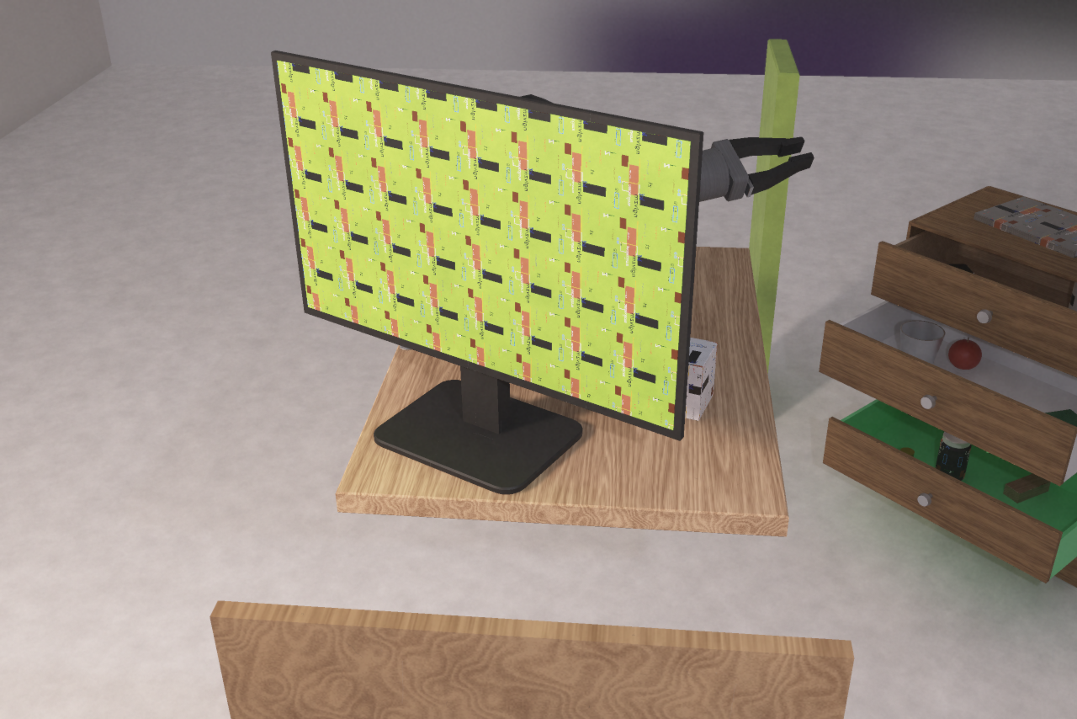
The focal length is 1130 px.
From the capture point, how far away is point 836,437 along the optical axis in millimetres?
2462

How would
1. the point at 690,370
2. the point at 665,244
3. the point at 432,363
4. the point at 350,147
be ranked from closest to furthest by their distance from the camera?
1. the point at 665,244
2. the point at 350,147
3. the point at 690,370
4. the point at 432,363

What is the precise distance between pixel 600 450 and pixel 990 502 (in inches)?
46.54

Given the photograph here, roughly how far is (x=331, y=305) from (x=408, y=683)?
601mm

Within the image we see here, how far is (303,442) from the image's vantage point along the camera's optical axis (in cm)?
286.1

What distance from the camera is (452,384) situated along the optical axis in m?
1.478

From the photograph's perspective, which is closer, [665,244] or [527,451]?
[665,244]

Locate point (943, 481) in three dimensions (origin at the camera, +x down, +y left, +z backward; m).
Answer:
(0.248, -0.820, -2.277)

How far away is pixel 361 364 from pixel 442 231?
1.973m

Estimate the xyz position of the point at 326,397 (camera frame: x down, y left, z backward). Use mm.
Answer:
(104, 575, -3045)

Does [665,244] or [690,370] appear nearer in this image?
[665,244]

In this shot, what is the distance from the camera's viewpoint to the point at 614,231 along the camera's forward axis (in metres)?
1.135

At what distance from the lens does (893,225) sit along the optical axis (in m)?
4.017

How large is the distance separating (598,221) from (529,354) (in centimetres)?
20.1

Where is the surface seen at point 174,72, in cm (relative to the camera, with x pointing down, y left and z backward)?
(-148.1, 188.1, -581.5)

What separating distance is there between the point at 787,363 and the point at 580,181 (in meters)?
2.160

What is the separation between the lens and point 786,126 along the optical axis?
2.493 meters

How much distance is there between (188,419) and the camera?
2.958 m

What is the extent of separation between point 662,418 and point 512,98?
14.51 inches

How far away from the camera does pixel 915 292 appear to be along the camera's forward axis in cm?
228.5

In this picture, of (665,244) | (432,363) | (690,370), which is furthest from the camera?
(432,363)

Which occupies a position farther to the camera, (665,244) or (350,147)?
(350,147)

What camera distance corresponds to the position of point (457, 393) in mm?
1458
